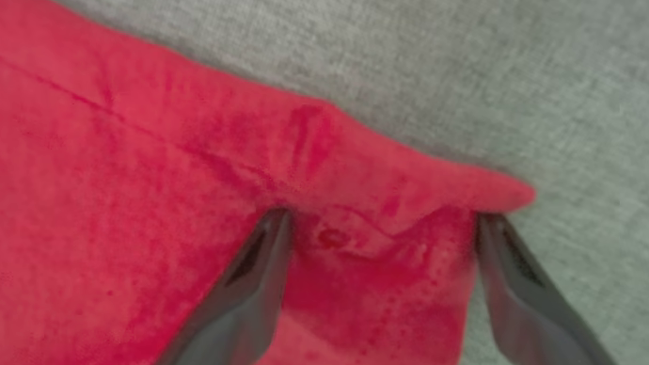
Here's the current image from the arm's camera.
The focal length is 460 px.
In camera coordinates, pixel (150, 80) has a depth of 4.2 inches.
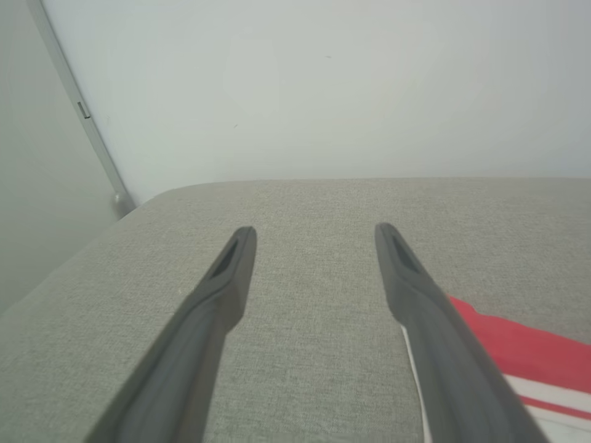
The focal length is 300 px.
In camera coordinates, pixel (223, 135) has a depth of 26.8 inches.
